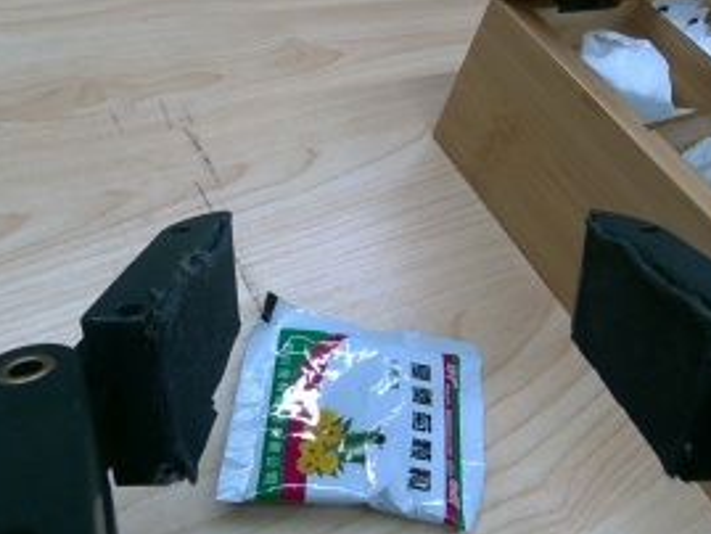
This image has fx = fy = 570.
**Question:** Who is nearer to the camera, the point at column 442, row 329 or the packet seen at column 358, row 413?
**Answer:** packet seen at column 358, row 413

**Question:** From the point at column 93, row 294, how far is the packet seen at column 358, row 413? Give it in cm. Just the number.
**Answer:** 9.5

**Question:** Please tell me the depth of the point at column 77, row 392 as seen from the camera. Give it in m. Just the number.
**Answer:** 0.067

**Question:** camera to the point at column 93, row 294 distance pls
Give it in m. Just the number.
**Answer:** 0.189

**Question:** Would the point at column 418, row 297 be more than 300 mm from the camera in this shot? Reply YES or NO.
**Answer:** NO.

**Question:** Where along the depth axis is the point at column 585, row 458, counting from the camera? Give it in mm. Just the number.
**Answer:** 196

